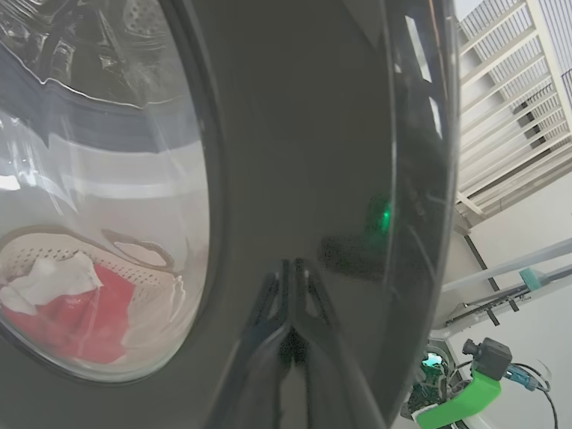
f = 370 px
> please estimate depth for the surface at [538, 52]
A rough figure will do. Tell me briefly.
About 1364mm from the camera.
> please estimate depth for the surface at [470, 397]
A rough figure will do. Tell me briefly.
About 388mm from the camera.
> please estimate depth for the surface at [490, 365]
A rough figure will do. Tell me briefly.
About 377mm from the camera.
> please estimate depth for the surface at [555, 121]
A rough figure will do. Tell me briefly.
About 1626mm from the camera.
> In the actual world, the surface at [470, 397] is how far from the surface at [538, 52]? A rough figure will do. Tell me briefly.
~1509mm
